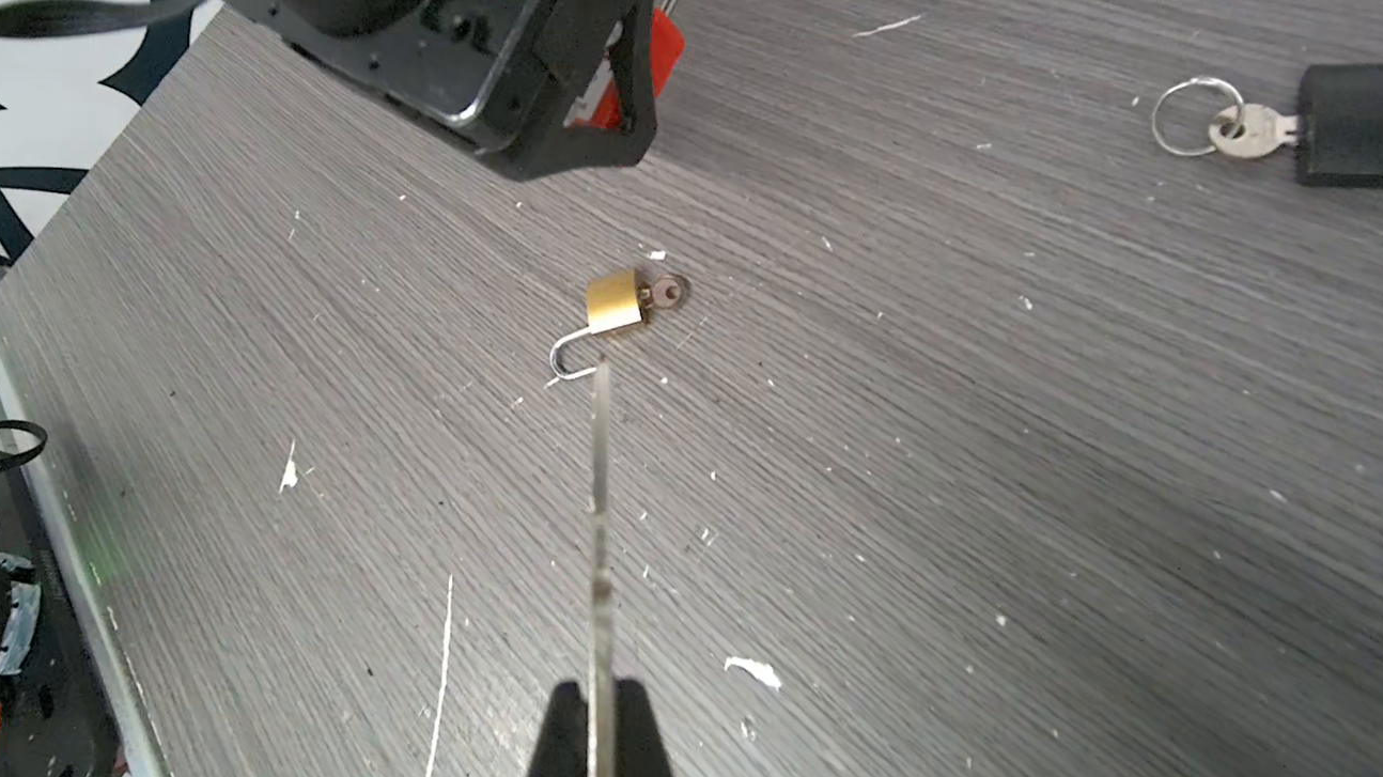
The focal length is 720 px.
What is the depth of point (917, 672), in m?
0.19
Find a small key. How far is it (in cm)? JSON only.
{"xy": [1267, 131], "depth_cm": 19.8}
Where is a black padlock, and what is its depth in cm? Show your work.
Position in the image: (1381, 114)
Opposite edges: (1380, 64), (1382, 187)
Size in pixels = √((1382 - 1380)² + (187 - 64)²) = 123 px
Actual size ≈ 3.2 cm
Distance = focal length · actual size / size in pixels = 720 · 3.2 / 123 = 18.7 cm
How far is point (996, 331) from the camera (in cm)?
21.2
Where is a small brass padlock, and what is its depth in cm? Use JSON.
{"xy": [618, 296], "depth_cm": 26.2}
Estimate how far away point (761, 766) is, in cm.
19.5
